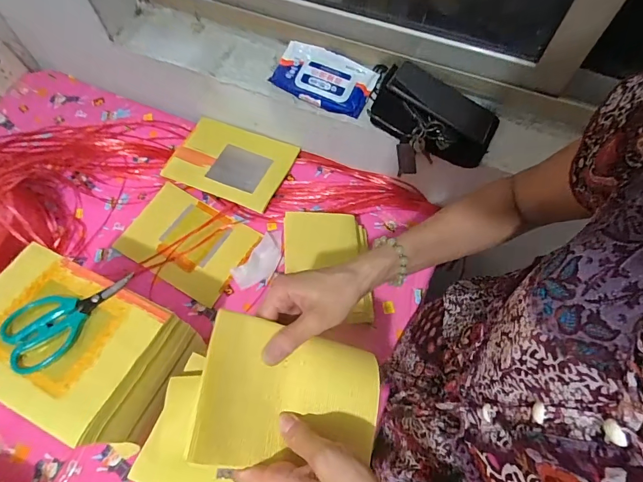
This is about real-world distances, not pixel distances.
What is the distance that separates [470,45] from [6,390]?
733 millimetres

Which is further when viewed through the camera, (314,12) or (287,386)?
(314,12)

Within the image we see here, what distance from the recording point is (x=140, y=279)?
66.8 centimetres

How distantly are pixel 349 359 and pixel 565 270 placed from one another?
20.2 cm

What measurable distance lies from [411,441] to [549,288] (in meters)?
0.294

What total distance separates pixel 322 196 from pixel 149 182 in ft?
1.133

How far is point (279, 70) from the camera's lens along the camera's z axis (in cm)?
67.7

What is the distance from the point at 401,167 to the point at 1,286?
578 mm

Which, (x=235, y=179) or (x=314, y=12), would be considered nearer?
(x=314, y=12)

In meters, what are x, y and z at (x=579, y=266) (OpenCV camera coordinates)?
(0.158, 0.015, 0.236)

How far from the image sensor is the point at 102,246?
2.315 feet

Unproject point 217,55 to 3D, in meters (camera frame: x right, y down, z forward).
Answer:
(-0.197, -0.350, 0.726)

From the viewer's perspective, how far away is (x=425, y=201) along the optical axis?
712 mm

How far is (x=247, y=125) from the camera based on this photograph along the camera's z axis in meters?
0.794

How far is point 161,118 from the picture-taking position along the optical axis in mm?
823

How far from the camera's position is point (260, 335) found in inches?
13.23

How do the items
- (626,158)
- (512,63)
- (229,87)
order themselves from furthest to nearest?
(229,87), (512,63), (626,158)

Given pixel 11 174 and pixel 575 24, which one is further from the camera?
pixel 11 174

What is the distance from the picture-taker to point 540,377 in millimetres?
247

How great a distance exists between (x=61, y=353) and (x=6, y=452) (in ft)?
0.925

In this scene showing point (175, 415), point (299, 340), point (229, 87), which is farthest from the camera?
point (229, 87)

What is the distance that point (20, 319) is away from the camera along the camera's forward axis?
0.454 metres

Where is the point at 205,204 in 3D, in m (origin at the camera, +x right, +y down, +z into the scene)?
(-0.223, -0.070, 0.739)
